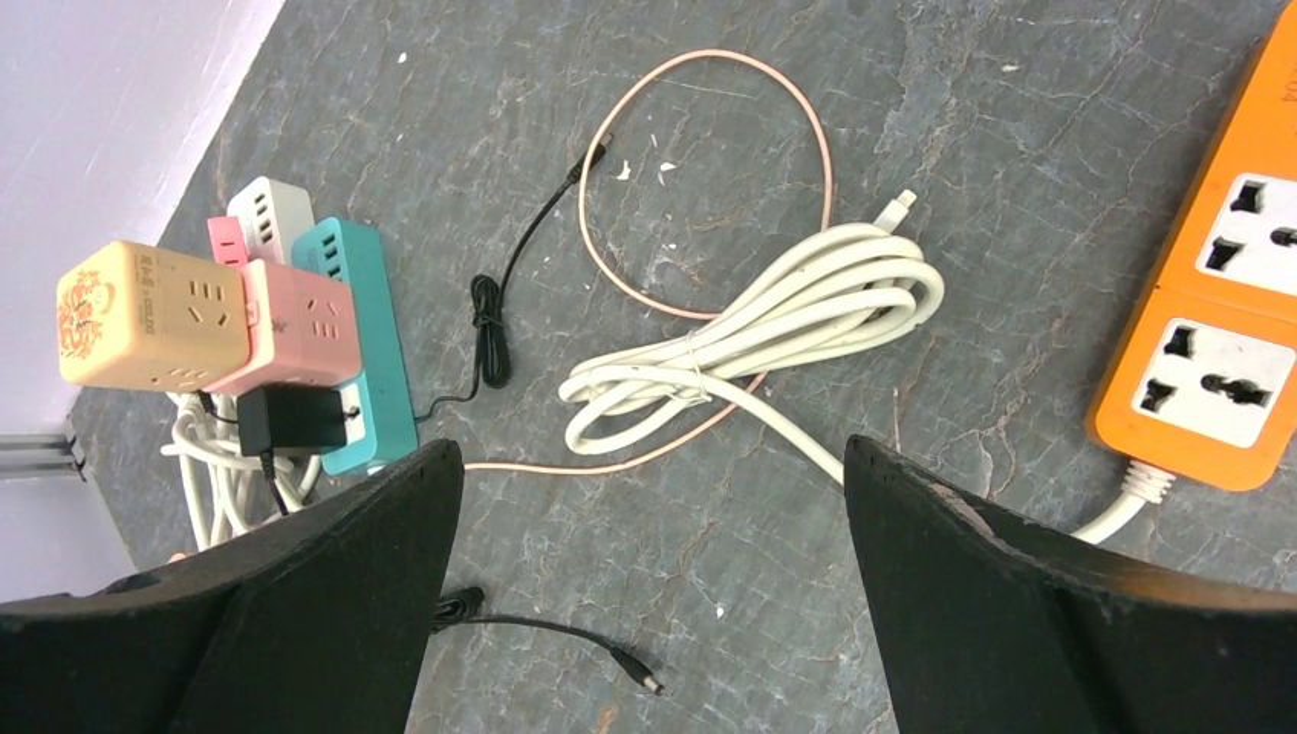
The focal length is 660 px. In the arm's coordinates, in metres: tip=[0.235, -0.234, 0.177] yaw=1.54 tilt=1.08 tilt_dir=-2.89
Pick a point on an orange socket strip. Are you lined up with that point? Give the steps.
Orange socket strip: pixel (1195, 404)
Going straight down, the gripper lands at: (818, 452)
Offset right in the image ~ 0.127 m
Offset up in the image ~ 0.014 m
Image right, in the arm's axes = (cos(yaw), sin(yaw)) = (cos(1.54), sin(1.54)) = (0.031, 1.000)
Image up, in the arm's axes = (-sin(yaw), cos(yaw)) = (-1.000, 0.031)
Move = offset right * image right + offset up * image up = 0.127 * (0.031, 1.000) + 0.014 * (-1.000, 0.031) = (-0.010, 0.127) m
New position = tip + move = (0.235, -0.234) + (-0.010, 0.127) = (0.225, -0.107) m
Distance to move = sqrt((-0.010)**2 + 0.127**2) = 0.127 m
Lined up (within 0.02 m)? 0.127 >= 0.02, so no
